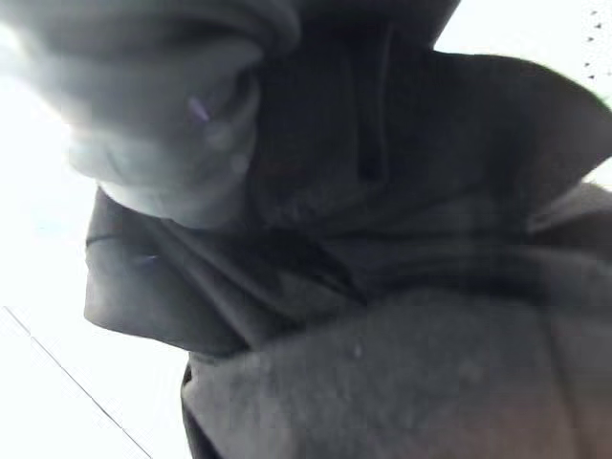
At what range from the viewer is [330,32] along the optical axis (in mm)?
79

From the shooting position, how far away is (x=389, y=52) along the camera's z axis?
8.1cm

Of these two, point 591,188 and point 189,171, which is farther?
point 591,188

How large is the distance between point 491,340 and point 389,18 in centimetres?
9.8

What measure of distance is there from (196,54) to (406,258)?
0.241ft

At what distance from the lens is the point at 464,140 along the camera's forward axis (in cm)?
8.6

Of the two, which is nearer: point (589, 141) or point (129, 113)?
point (129, 113)

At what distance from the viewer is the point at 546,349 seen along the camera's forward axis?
8.0cm

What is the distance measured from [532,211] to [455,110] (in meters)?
0.041

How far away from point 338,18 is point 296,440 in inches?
4.47

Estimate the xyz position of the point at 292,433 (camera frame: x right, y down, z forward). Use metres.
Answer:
(0.001, 0.052, 0.083)

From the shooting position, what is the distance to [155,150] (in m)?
0.066

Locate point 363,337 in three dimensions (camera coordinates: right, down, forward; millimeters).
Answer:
(22, 27, 88)

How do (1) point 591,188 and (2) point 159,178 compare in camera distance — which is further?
(1) point 591,188

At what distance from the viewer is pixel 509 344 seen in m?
0.082

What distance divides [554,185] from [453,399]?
0.072 m

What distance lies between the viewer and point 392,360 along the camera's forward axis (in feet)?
0.274

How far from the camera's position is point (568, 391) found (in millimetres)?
74

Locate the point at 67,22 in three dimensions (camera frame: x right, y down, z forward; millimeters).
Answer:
(-32, -32, 43)

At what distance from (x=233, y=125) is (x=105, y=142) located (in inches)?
1.07

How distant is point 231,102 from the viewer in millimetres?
68
